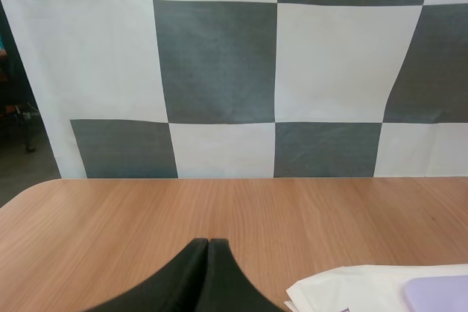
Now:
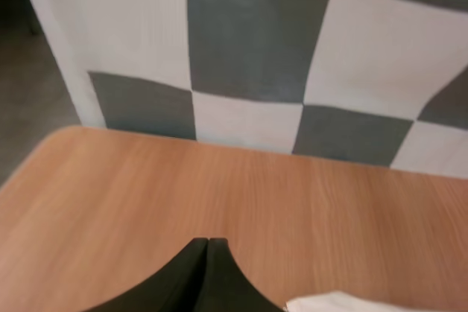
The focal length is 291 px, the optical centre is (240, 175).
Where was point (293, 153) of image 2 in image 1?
[276, 176]
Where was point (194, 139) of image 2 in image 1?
[175, 177]
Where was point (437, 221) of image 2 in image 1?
[435, 214]
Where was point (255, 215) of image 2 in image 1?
[243, 230]
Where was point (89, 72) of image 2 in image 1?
[71, 120]
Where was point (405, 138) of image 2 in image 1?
[378, 142]
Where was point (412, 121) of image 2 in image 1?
[380, 124]
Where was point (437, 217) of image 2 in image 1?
[434, 211]
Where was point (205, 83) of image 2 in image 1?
[181, 113]
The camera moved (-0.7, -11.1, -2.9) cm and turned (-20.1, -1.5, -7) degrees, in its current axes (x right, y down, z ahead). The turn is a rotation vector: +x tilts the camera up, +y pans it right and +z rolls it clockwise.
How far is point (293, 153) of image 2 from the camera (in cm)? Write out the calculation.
Match in image 1: (276, 176)
Lens distortion: small
Corrected for the turn = (276, 176) rotated by (20.1, 1.5, 7) degrees = (292, 75)
Shift in y = 75 - 153 = -78 px
Pixels from centre = 75 - 175 = -100 px
Depth = (focal length × move down - pixels from centre × move ahead) / shift = (291 × (-11.1) - (-100) × (-2.9)) / (-78) = (-3230.1 - 290) / (-78) = -3520.1 / (-78) = 45.1 cm
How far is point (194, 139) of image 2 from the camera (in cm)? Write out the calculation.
Match in image 1: (175, 177)
Lens distortion: small
Corrected for the turn = (175, 177) rotated by (20.1, 1.5, 7) degrees = (186, 63)
Shift in y = 63 - 139 = -76 px
Pixels from centre = 63 - 175 = -112 px
Depth = (focal length × move down - pixels from centre × move ahead) / shift = (291 × (-11.1) - (-112) × (-2.9)) / (-76) = (-3230.1 - 324.8) / (-76) = -3554.9 / (-76) = 46.8 cm
